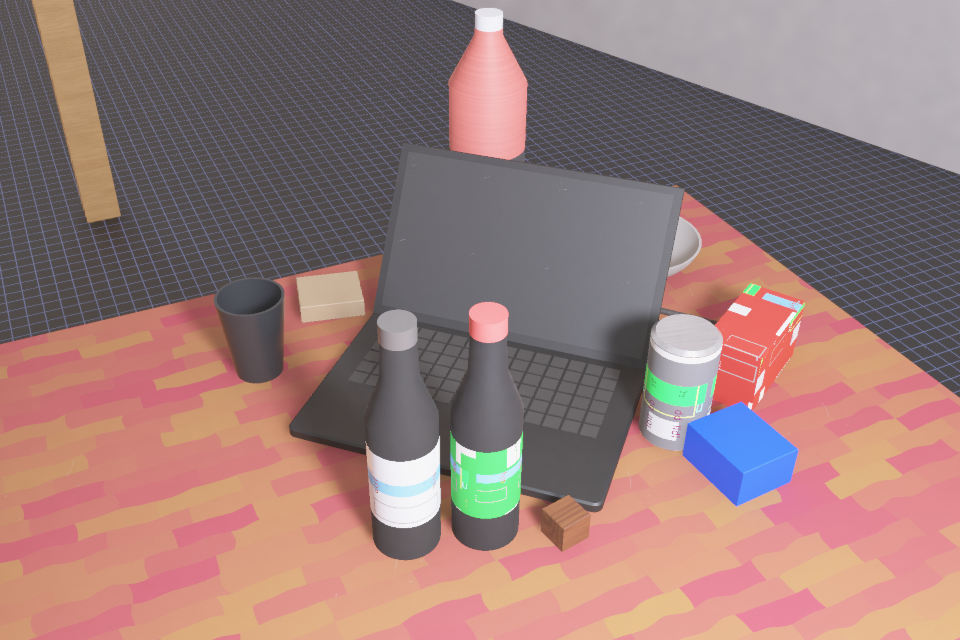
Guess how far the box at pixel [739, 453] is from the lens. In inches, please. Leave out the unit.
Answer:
36.5
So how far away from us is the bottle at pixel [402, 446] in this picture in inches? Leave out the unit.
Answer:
31.5
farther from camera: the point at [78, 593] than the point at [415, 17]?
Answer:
Nope
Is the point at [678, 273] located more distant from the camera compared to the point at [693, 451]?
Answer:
Yep
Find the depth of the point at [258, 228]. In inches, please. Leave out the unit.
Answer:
110.8
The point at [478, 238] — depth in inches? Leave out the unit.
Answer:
44.2
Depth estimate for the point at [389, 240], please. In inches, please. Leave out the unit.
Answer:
45.3
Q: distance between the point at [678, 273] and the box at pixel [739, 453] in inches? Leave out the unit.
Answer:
14.6
